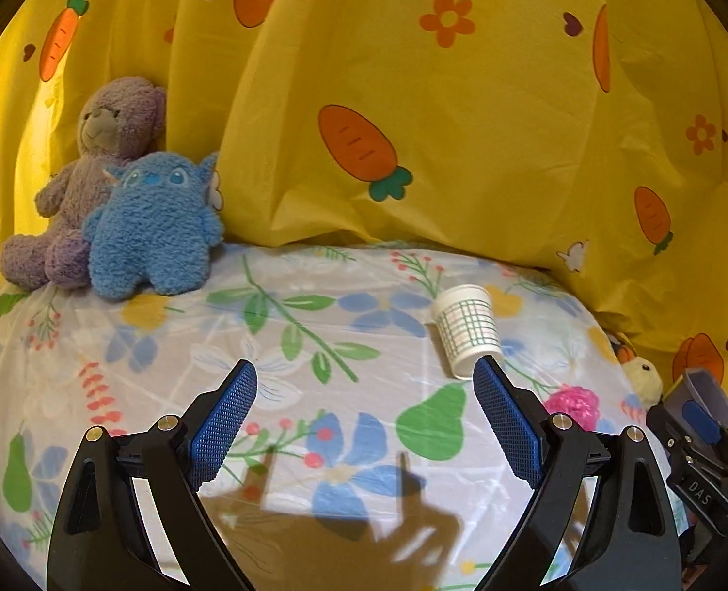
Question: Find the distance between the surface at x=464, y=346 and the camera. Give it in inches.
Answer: 9.8

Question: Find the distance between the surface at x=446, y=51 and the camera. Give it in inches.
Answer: 10.5

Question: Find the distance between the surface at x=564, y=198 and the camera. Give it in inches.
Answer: 11.5

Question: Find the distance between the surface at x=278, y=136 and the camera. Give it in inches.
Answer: 10.5

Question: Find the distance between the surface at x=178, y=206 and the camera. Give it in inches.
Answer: 11.3

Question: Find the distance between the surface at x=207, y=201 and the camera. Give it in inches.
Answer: 13.6

